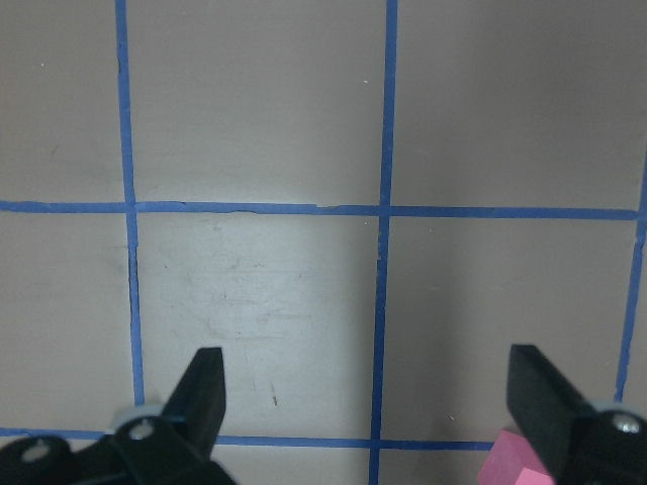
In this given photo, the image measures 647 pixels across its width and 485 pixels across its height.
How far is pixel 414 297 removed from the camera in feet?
1.49

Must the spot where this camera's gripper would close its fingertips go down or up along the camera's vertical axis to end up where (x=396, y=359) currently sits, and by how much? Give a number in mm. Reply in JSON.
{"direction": "down", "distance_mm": 78}

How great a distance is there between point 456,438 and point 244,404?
0.22 meters

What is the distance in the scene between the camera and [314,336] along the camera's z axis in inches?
18.28

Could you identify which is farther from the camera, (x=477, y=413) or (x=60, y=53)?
(x=477, y=413)

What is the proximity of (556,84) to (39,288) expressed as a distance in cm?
52.1

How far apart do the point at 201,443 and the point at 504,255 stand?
0.39m

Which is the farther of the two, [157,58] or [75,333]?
[75,333]

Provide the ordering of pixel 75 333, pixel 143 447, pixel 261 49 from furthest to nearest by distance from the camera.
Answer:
pixel 75 333, pixel 261 49, pixel 143 447

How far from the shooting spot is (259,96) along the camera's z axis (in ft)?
1.40

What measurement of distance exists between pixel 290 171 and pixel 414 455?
31.3 cm

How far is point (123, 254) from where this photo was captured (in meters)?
0.45

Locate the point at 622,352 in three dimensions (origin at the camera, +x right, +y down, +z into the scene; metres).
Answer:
(0.284, 0.109, 0.460)

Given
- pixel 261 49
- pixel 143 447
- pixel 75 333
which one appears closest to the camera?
pixel 143 447

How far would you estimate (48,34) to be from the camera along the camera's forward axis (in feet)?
1.38

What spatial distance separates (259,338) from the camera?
1.528ft

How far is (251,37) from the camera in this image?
1.372ft

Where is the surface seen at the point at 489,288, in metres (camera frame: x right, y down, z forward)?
(0.151, 0.045, 0.452)

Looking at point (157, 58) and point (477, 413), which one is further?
point (477, 413)

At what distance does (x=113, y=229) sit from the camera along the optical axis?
1.476 feet

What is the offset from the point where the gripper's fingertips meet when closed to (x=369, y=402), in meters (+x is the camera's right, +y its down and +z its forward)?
(0.027, 0.124, 0.315)

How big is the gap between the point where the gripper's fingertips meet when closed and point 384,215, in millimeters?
293

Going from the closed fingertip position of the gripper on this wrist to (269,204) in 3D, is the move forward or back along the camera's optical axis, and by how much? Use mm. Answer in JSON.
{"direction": "forward", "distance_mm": 283}

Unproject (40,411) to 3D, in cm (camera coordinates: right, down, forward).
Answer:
(-29.8, 17.6, 48.3)

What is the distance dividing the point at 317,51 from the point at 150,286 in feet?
0.89

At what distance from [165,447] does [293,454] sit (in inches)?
16.98

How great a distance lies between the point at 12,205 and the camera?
0.45m
